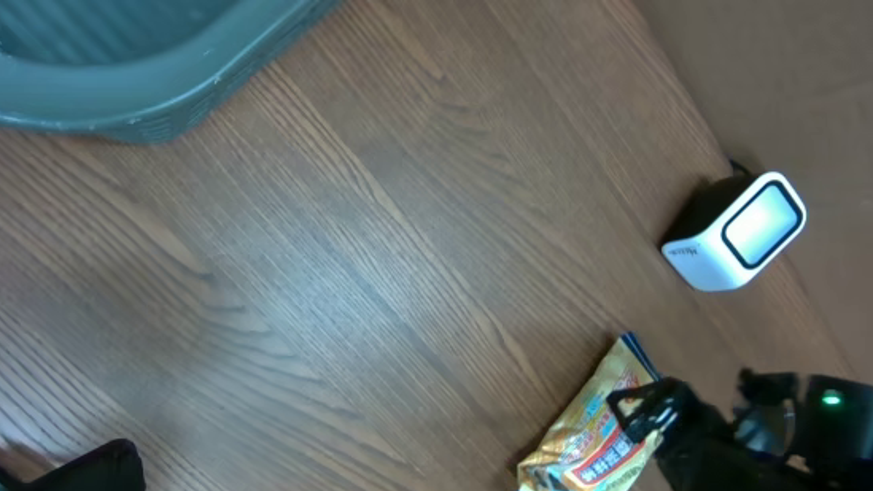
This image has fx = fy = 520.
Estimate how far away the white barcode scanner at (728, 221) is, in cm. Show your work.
True size ≈ 10.7 cm
Edge pixels: (701, 191), (766, 262)
Apparent size = √((766 − 701)² + (262 − 191)²) = 96 px
Depth = focal length × true size ÷ apparent size = 520 × 10.7 ÷ 96 = 58.0 cm
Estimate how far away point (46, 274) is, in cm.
38.1
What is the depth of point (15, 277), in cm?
37.4
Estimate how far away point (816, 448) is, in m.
0.338
